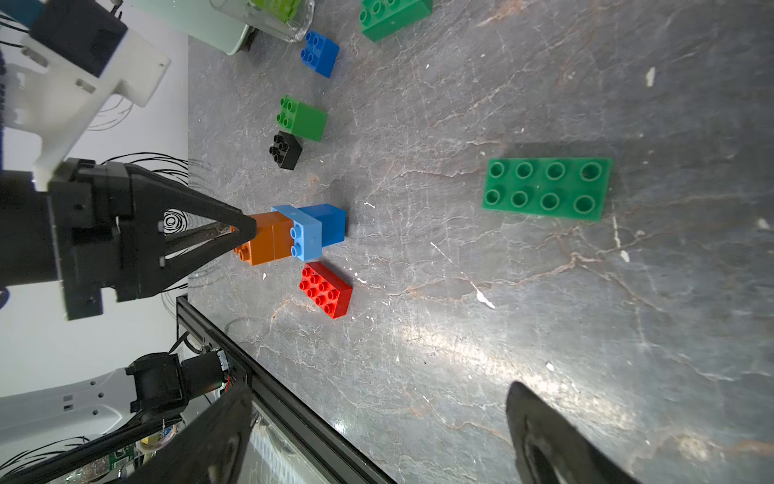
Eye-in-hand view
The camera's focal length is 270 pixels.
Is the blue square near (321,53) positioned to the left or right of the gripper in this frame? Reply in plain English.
To bring the tool in line with the blue square near (321,53), nudge it left.

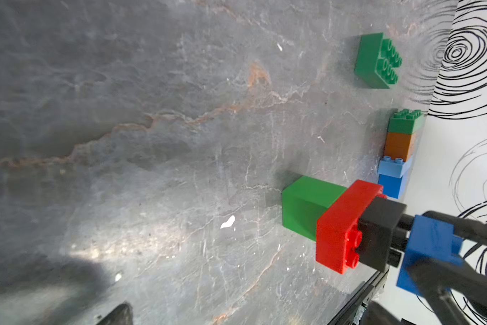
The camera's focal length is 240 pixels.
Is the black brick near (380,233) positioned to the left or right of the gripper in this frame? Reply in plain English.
To bring the tool in line with the black brick near (380,233), nudge it right.

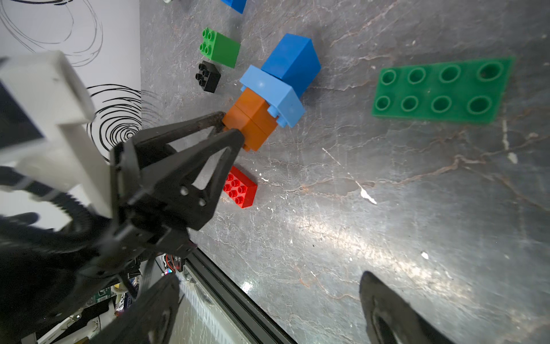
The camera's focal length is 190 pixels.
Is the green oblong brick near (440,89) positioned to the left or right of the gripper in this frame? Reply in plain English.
To bring the tool in line with the green oblong brick near (440,89), nudge it right.

